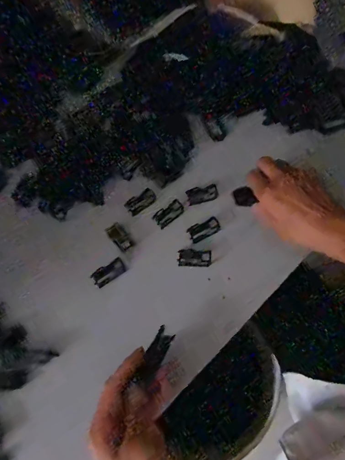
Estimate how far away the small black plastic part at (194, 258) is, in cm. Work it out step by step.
Edge pixels: (176, 259), (211, 259)
Actual span ≈ 4.1 cm
Span in the image = 211 − 176 = 35 px
Focal length ≈ 350 px
Distance from the camera = focal length × actual span / span in the image = 350 × 4.1 / 35 = 41.0 cm
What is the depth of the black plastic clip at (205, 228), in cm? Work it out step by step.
Edge pixels: (189, 236), (219, 222)
Actual span ≈ 4.0 cm
Span in the image = √((219 − 189)² + (236 − 222)²) = 33 px
Distance from the camera = focal length × actual span / span in the image = 350 × 4.0 / 33 = 42.4 cm
